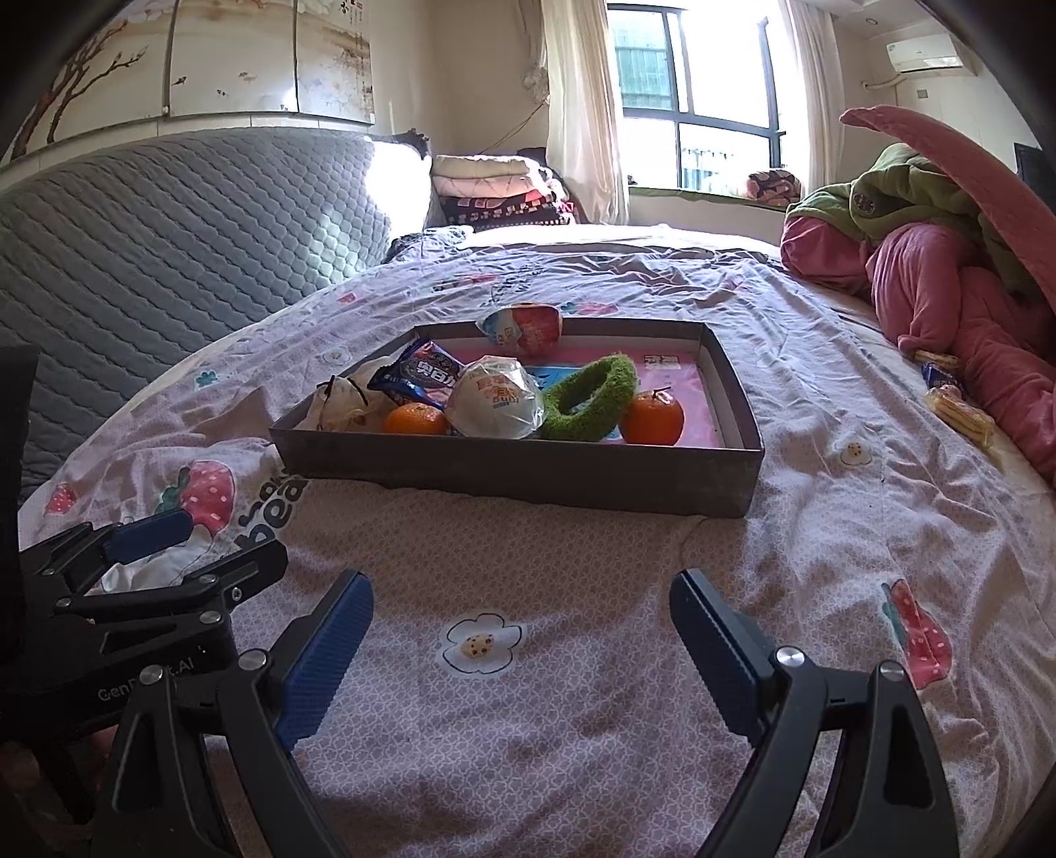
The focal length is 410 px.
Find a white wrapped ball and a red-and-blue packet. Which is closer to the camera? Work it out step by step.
White wrapped ball: pixel (494, 398), depth ≈ 20.1 cm
Red-and-blue packet: pixel (524, 325), depth ≈ 33.3 cm
Depths: 20.1 < 33.3
Answer: white wrapped ball
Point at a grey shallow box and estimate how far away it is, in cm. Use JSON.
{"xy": [514, 472], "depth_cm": 19.8}
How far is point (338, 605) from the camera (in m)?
0.090
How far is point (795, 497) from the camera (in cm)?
17.1
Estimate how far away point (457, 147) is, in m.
2.116
